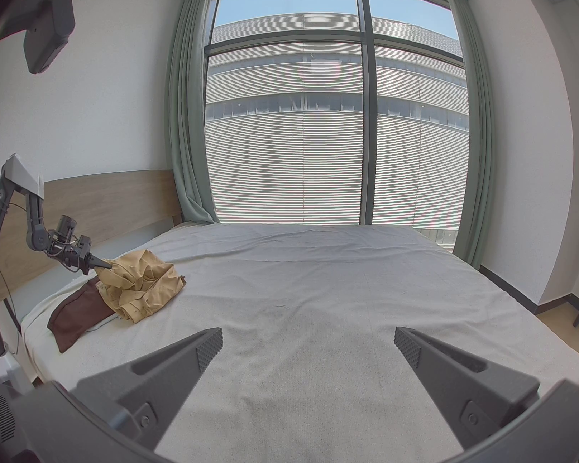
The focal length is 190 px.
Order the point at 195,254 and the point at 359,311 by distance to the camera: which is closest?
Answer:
Between the point at 359,311 and the point at 195,254, the nearer to the camera turns out to be the point at 359,311.
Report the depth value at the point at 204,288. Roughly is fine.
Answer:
Judging by eye, the point at 204,288 is 0.62 meters from the camera.
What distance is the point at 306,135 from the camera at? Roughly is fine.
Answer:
In this image, the depth of the point at 306,135 is roughly 1.38 meters.
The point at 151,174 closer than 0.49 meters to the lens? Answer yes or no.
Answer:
No.
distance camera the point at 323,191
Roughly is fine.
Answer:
In camera coordinates, the point at 323,191 has a depth of 1.49 meters.
